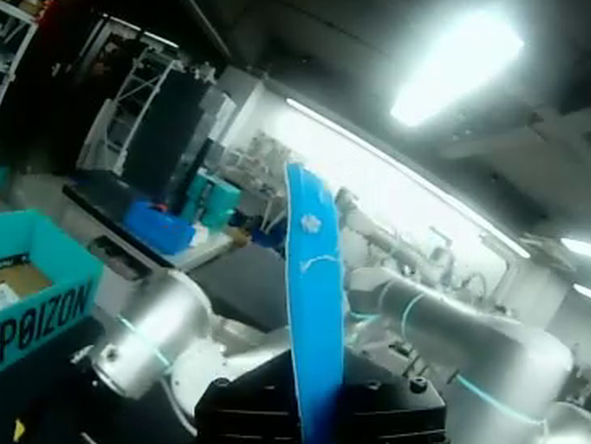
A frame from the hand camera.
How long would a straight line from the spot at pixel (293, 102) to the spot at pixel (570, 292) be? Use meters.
6.485 m
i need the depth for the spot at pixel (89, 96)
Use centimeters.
369.8 cm
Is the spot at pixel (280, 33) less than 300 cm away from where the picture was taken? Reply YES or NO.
NO
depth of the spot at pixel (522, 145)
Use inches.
136.9 in
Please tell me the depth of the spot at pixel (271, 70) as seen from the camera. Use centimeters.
587.5 cm
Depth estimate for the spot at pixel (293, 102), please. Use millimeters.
5976 mm
